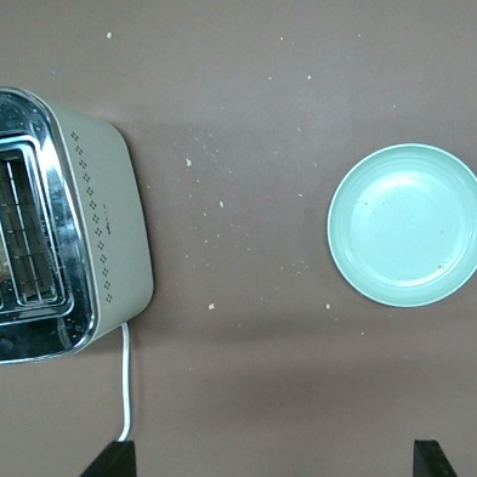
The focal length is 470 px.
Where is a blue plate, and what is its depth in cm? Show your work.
Pixel: (408, 225)
Edge pixels: (409, 145), (409, 306)
Apparent size = 306 - 145 = 161 px
True size ≈ 19.8 cm
Depth = focal length · true size / apparent size = 470 · 19.8 / 161 = 57.8 cm
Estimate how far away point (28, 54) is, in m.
0.569
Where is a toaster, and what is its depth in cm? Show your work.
Pixel: (50, 166)
Edge pixels: (3, 88), (52, 355)
Apparent size = √((52 - 3)² + (355 - 88)²) = 271 px
True size ≈ 24.1 cm
Depth = focal length · true size / apparent size = 470 · 24.1 / 271 = 41.8 cm
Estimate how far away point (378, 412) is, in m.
0.632
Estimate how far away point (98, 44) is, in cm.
56.6
